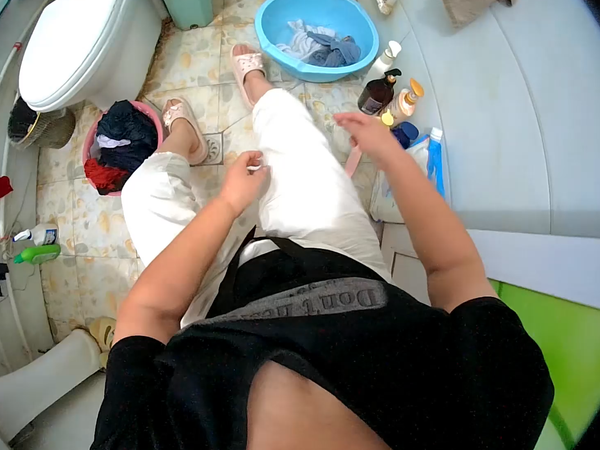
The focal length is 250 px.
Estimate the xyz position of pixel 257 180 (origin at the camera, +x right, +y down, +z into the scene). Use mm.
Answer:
(-67, -71, 393)

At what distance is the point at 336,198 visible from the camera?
407mm

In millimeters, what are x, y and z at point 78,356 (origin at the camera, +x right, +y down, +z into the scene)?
(-662, 425, 468)

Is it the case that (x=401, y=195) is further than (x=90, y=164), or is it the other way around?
(x=90, y=164)

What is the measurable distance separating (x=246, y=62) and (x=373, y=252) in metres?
0.645

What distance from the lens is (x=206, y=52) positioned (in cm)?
71.7

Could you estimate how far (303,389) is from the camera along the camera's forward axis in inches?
6.05

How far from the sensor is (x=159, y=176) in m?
0.398

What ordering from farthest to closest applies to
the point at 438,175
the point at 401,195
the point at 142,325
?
the point at 438,175, the point at 401,195, the point at 142,325

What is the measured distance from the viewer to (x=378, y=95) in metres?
0.678

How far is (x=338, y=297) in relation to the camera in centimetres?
21.0

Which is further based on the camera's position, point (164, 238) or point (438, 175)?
point (438, 175)

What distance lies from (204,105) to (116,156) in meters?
0.345

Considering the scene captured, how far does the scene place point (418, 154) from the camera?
60.5cm

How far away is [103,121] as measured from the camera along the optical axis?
536 mm

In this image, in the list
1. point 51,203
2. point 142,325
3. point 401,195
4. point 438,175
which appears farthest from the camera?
point 51,203

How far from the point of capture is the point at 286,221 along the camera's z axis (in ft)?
1.344

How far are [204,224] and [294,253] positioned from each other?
5.14 inches

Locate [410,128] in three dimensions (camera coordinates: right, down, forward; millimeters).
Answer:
(322, -267, 632)

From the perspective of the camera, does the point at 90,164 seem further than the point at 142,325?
Yes

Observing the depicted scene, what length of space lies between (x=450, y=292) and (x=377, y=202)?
0.541 m

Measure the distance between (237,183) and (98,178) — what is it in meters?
0.527

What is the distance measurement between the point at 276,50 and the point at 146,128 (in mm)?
447
